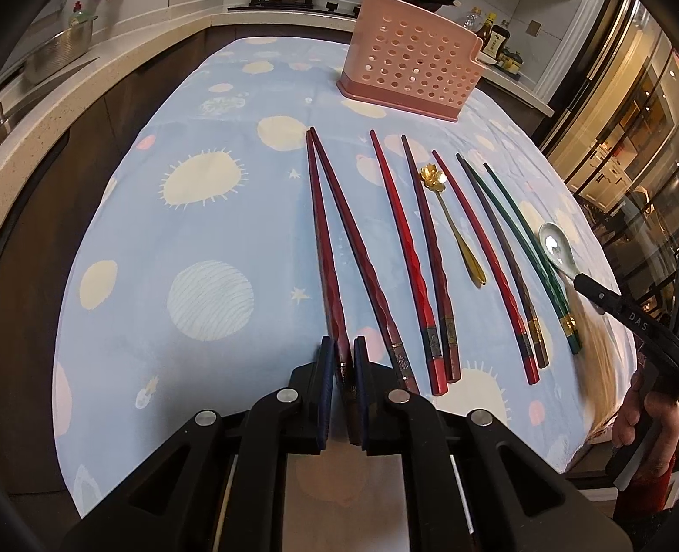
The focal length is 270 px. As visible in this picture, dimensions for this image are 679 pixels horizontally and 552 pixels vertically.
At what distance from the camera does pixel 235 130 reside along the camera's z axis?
20.2 cm

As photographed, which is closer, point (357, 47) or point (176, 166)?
point (176, 166)

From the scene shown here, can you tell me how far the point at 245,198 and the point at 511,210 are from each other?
0.26m

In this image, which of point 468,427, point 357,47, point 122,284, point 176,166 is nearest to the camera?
point 468,427

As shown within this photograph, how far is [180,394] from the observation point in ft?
0.34

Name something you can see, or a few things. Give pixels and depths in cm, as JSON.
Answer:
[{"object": "pink perforated utensil holder", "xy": [411, 79], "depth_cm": 26.5}, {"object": "gold flower spoon", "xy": [452, 221], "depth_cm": 20.5}]

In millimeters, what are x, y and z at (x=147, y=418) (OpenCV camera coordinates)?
(-95, 70, 93)

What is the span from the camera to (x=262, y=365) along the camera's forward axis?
122 millimetres

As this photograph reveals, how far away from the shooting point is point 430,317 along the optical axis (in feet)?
0.49

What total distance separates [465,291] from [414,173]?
115 millimetres

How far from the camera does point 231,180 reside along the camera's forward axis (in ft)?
0.57

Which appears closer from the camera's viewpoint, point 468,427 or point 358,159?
point 468,427

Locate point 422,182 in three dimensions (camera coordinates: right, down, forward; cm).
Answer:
(7.4, -8.3, 22.1)

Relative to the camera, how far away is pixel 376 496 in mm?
99

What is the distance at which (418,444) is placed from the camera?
0.06m

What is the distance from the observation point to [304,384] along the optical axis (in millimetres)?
87

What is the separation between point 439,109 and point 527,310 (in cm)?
29.8

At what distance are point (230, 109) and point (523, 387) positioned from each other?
1.164 ft
